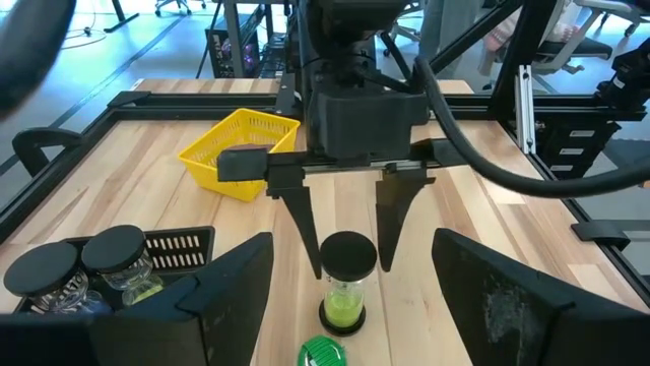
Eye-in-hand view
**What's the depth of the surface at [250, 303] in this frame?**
Close to 8.2 cm.

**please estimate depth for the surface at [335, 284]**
I'd say 26.4 cm.

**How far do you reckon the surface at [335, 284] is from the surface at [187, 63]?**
About 324.0 cm.

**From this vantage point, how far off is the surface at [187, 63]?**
It's about 298.8 cm away.

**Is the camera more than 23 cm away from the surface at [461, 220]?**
Yep.

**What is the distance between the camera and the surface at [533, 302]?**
The depth is 6.3 cm.

